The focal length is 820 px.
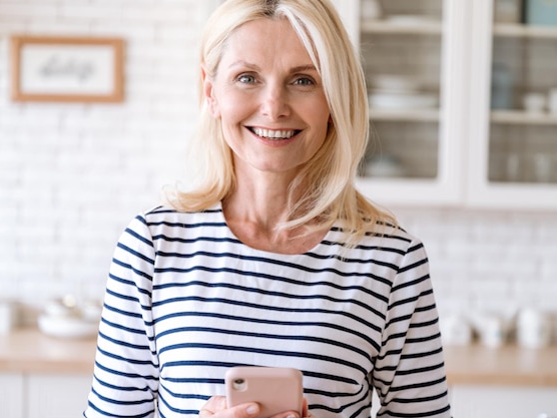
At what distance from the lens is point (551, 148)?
2.91 meters

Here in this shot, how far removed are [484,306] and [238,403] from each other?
2.13m

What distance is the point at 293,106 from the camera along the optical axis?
1.36 meters

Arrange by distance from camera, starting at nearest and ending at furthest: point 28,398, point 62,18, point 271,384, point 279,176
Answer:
1. point 271,384
2. point 279,176
3. point 28,398
4. point 62,18

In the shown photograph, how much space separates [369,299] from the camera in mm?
1400

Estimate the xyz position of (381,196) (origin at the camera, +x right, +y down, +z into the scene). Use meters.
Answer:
(0.36, -0.04, 2.87)

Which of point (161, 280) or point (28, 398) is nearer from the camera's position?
point (161, 280)

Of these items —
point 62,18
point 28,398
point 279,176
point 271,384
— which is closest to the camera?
point 271,384

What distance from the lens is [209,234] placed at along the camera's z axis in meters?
1.43

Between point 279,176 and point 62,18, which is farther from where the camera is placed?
point 62,18

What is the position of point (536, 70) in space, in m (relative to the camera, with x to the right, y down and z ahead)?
(0.92, -0.49, 2.91)

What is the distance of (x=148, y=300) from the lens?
139 centimetres

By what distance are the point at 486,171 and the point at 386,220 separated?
4.83 feet

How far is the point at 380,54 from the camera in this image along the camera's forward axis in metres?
2.89

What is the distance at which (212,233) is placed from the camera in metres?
1.43

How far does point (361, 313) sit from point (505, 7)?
1830mm

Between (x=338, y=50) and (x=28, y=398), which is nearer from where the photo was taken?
(x=338, y=50)

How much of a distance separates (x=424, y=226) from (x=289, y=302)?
1874 millimetres

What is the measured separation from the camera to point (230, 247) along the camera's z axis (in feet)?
4.63

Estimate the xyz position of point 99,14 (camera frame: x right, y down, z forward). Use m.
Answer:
(-0.68, -0.74, 3.11)

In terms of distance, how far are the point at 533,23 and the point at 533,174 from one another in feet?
1.76

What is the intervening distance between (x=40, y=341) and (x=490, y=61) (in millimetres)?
1854

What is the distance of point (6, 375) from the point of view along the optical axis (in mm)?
2632
